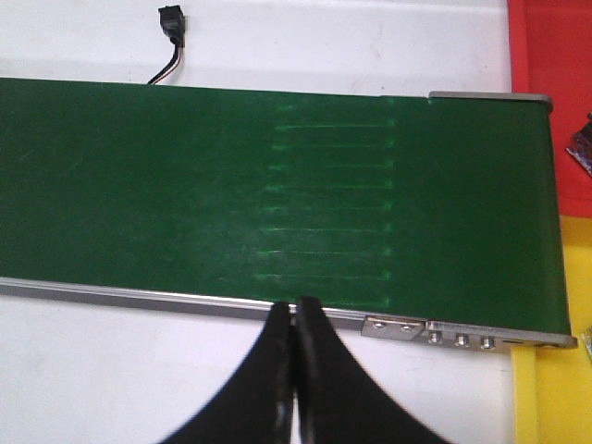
Move the end effector until it points at the red tray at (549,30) — how far in each direction, sideways and vertical in cm? Right by 22.2 centimeters, up by 7.8 centimeters.
what is distance of the red tray to the camera
(in cm) 40.6 centimeters.
